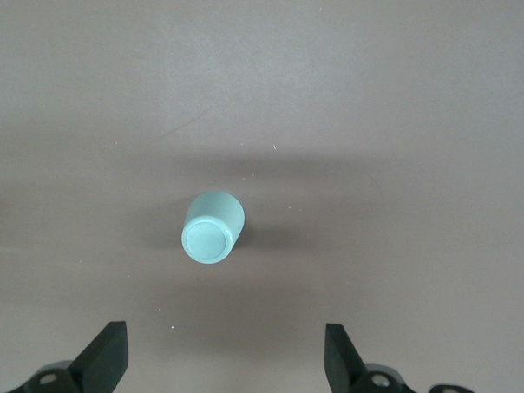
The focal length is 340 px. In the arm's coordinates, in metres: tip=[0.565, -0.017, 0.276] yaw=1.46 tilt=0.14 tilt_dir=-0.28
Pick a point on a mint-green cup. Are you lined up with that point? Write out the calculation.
Mint-green cup: at (212, 228)
Spot straight below the gripper: (246, 201)
Offset right in the image ~ -0.033 m
Offset up in the image ~ -0.010 m
Image right, in the arm's axes = (cos(yaw), sin(yaw)) = (cos(1.46), sin(1.46)) = (0.111, 0.994)
Image up, in the arm's axes = (-sin(yaw), cos(yaw)) = (-0.994, 0.111)
Move = offset right * image right + offset up * image up = -0.033 * (0.111, 0.994) + (-0.010) * (-0.994, 0.111) = (0.006, -0.034) m
New position = tip + move = (0.565, -0.017) + (0.006, -0.034) = (0.571, -0.051) m
Distance to move = sqrt(0.006**2 + (-0.034)**2) = 0.035 m
Lined up (within 0.02 m)? 0.035 >= 0.02, so no
